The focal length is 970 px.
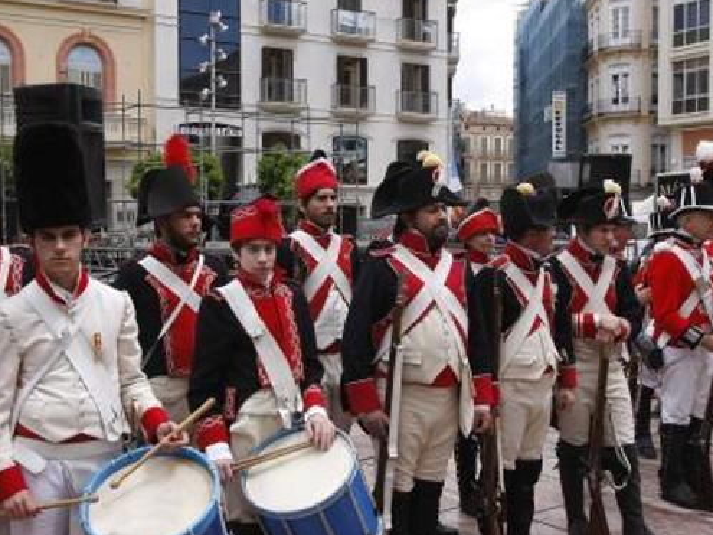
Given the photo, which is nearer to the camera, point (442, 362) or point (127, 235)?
point (442, 362)

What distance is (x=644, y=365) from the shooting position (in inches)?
321

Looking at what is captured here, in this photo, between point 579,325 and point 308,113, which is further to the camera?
point 308,113

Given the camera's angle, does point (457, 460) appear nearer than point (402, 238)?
No

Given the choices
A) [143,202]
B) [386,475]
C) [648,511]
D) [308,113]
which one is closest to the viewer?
[386,475]

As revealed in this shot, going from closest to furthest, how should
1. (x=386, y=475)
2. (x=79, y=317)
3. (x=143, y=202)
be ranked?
(x=79, y=317) < (x=386, y=475) < (x=143, y=202)

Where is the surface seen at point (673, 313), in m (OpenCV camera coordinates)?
(2.03, 0.30, 6.29)

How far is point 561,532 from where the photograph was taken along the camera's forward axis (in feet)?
19.3

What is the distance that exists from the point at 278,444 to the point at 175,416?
111 cm

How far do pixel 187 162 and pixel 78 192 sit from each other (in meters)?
1.94

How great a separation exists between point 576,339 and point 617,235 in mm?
835

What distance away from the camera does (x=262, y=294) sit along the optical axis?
4.17 meters

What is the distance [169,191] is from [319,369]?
4.10ft

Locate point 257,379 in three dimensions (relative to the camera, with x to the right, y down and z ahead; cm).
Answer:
(-42, 48, 412)

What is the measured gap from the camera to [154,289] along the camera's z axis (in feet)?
15.9

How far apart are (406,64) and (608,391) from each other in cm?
3395

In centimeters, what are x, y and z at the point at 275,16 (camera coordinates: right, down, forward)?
(-289, -896, 3506)

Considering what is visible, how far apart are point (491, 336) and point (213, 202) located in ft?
50.3

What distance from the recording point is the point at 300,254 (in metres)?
5.52

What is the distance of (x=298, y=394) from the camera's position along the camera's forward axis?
417cm

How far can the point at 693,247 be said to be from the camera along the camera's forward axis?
6390 millimetres

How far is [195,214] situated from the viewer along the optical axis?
494cm

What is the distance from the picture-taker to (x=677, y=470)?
6.53m
